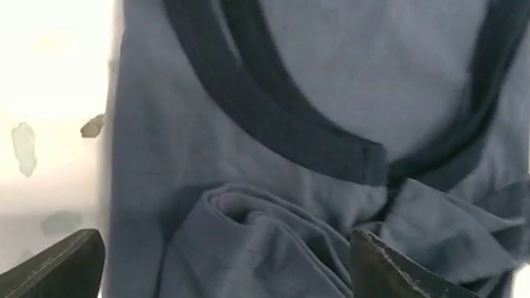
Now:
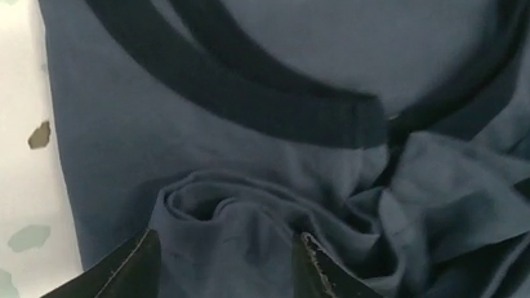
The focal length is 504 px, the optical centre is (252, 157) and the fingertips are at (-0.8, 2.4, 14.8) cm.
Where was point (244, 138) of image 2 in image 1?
[270, 161]
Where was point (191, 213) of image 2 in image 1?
[230, 216]
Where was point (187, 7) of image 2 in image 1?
[244, 36]
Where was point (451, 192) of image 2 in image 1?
[438, 233]
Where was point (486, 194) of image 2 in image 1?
[468, 237]
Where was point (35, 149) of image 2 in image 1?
[86, 138]
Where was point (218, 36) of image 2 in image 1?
[266, 67]
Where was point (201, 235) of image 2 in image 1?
[235, 239]
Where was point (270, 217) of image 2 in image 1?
[290, 232]
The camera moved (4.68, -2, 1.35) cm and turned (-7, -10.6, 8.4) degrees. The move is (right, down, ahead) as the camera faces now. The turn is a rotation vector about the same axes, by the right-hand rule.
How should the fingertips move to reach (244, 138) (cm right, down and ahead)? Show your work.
In image 1: (270, 161)
Lens distortion: small
With the camera's turn undone = (270, 161) rotated by (7, 10.6, -8.4) degrees = (361, 89)
Parallax in x = 361 − 244 = 117 px
Pixels from centre = 361 − 252 = 109 px
Depth = (focal length × move right − pixels from centre × move ahead) ÷ parallax = (504 × 4.68 − 109 × 1.35) ÷ 117 = (2358.72 − 147.15) ÷ 117 = 2211.57 ÷ 117 = 18.9 cm
Right of the camera = (x − centre x) × depth ÷ focal length = (244 − 252) × 18.9 ÷ 504 = -0.3 cm
Down from the camera = (y − centre y) × depth ÷ focal length = (138 − 157) × 18.9 ÷ 504 = -0.7 cm
From the fingertips = (right, down, depth) − fingertips = (-0.3, -0.7, 18.9) − (-0.8, 2.4, 14.8) = (0.5, -3.1, 4.1) cm
Would closing now pinch that exact spot? no
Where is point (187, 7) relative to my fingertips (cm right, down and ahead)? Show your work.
In image 1: (244, 36)
Lens distortion: small
With the camera's turn undone = (244, 36) rotated by (7, 10.6, -8.4) degrees = (316, -38)
Parallax in x = 316 − 187 = 129 px
Pixels from centre = 316 − 252 = 64 px
Depth = (focal length × move right − pixels from centre × move ahead) ÷ parallax = (504 × 4.68 − 64 × 1.35) ÷ 129 = (2358.72 − 86.4) ÷ 129 = 2272.32 ÷ 129 = 17.6 cm
Right of the camera = (x − centre x) × depth ÷ focal length = (187 − 252) × 17.6 ÷ 504 = -2.3 cm
Down from the camera = (y − centre y) × depth ÷ focal length = (7 − 157) × 17.6 ÷ 504 = -5.2 cm
From the fingertips = (right, down, depth) − fingertips = (-2.3, -5.2, 17.6) − (-0.8, 2.4, 14.8) = (-1.5, -7.6, 2.8) cm
Would closing now pinch that exact spot? no
